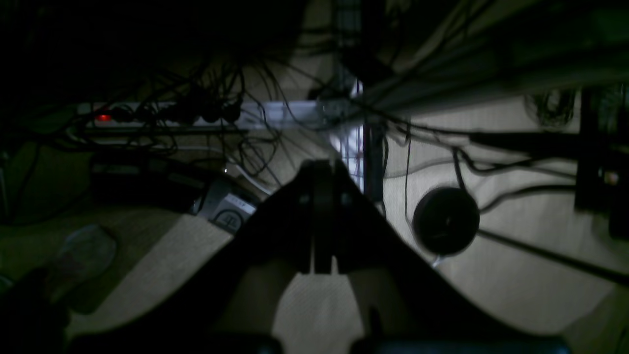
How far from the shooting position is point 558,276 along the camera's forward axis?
67.2cm

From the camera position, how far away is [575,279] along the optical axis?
0.682m

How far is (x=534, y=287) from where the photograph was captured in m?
0.662

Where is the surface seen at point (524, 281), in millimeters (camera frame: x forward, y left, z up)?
(654, -507, -253)

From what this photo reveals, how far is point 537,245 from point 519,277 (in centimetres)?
8.8

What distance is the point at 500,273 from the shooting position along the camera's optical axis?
2.095 ft

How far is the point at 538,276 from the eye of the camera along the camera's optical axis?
0.660 metres

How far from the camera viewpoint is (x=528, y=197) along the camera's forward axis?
618 mm

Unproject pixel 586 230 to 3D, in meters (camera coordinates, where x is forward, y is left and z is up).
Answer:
(0.658, -0.667, -0.127)

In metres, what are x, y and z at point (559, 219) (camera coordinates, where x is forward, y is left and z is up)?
(0.641, -0.584, -0.095)

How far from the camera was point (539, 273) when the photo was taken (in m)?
0.659

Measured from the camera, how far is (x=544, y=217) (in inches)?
24.98

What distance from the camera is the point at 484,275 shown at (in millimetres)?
631
